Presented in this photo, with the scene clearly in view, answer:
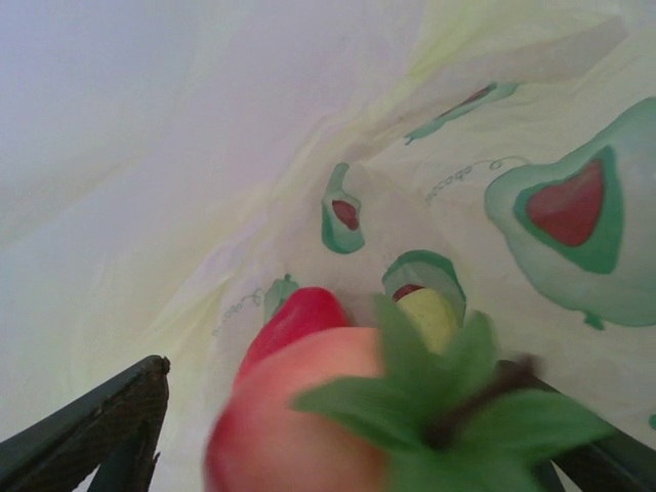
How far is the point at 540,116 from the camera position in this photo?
16.7 cm

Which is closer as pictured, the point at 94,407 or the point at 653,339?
the point at 94,407

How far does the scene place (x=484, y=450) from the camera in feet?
0.261

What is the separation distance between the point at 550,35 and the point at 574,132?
0.048 metres

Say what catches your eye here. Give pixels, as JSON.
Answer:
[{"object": "leafy red fruit", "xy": [297, 420]}]

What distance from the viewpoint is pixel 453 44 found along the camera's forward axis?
0.203m

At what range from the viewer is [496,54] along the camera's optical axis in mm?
187

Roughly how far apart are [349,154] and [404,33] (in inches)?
2.91

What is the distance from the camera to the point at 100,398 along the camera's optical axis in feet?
0.242

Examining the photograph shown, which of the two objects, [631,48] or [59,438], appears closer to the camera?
[59,438]

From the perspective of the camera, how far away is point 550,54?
0.169m

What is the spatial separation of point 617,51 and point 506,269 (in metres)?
0.093

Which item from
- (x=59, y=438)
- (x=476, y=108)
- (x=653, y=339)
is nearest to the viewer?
(x=59, y=438)

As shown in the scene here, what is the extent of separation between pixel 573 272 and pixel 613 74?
76mm

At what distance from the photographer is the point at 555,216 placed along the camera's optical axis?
0.158 meters

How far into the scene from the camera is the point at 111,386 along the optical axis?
7.8cm

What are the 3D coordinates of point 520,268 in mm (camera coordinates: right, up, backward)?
(83, -10, -172)

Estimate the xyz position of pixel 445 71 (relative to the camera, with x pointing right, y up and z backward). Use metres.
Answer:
(0.061, 0.087, -0.203)
